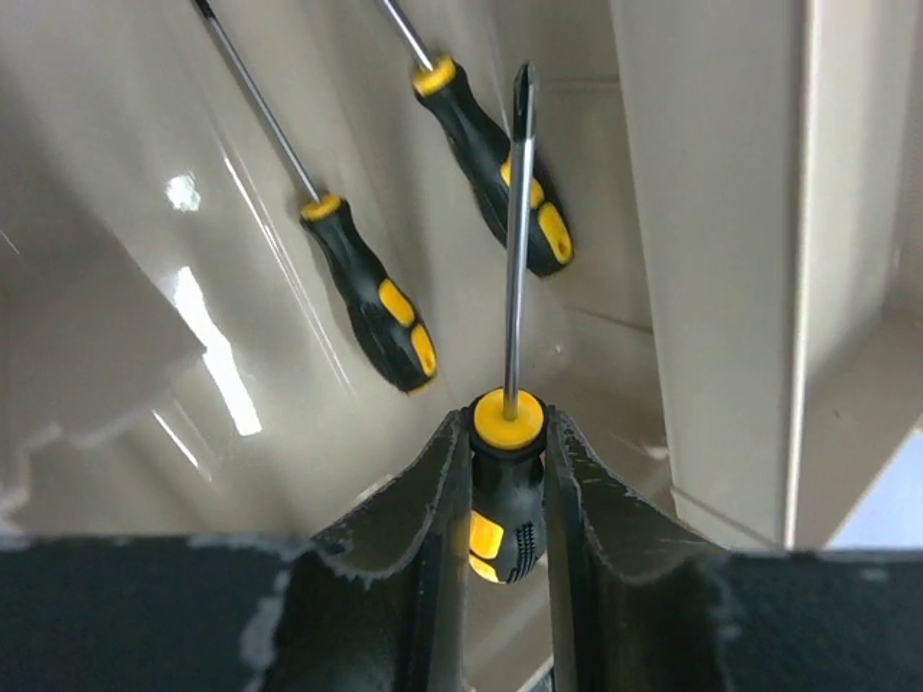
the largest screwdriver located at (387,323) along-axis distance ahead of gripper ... 77 mm.
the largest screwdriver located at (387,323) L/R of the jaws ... Left.
